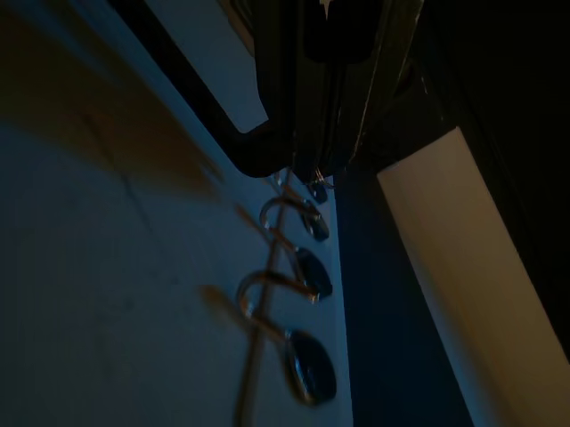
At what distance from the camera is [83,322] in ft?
0.278

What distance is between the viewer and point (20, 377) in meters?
0.070

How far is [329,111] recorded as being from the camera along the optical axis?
75 mm

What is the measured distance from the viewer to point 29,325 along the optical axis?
0.075 m

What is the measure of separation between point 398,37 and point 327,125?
0.022 metres

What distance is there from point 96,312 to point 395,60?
89mm

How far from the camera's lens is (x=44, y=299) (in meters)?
0.080

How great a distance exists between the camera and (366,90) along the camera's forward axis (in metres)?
0.069

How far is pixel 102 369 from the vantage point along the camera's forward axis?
0.084 m

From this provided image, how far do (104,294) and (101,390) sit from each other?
0.074 ft

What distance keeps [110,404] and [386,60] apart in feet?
0.310

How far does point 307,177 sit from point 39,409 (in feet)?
0.251

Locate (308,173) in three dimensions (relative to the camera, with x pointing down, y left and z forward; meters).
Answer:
(-0.012, -0.006, 0.091)

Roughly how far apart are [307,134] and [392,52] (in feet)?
0.080

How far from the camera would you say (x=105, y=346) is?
8.6 cm

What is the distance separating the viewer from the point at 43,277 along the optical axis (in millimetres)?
81

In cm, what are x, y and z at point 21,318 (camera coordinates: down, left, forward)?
(2.1, 5.6, 7.5)

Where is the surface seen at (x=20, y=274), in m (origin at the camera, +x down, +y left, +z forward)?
(0.012, 0.059, 0.078)
